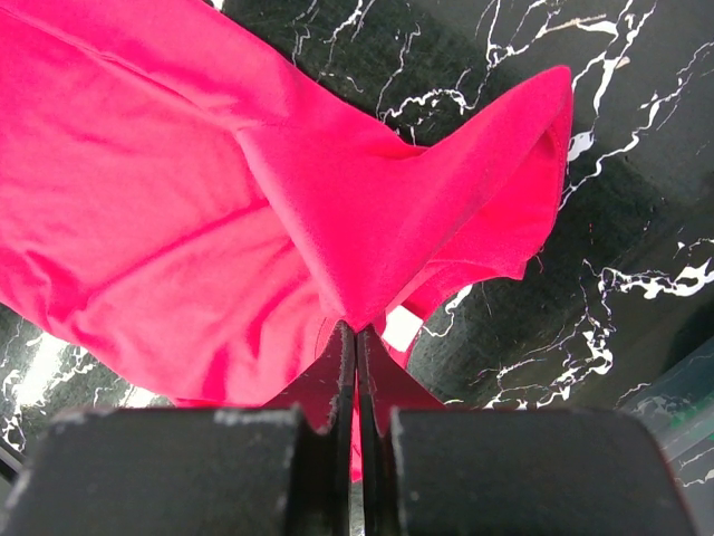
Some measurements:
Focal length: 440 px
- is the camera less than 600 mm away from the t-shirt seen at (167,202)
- Yes.
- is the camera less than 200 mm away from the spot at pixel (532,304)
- No.
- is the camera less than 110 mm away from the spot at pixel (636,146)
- No.
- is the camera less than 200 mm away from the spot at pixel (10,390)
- No.
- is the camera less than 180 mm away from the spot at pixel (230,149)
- No.
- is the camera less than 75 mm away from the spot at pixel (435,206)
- No.
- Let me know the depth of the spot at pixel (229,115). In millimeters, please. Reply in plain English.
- The spot at pixel (229,115) sits 288 mm from the camera.
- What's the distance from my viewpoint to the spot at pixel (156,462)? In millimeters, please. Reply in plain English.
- The estimated depth of the spot at pixel (156,462) from the camera is 32 mm.
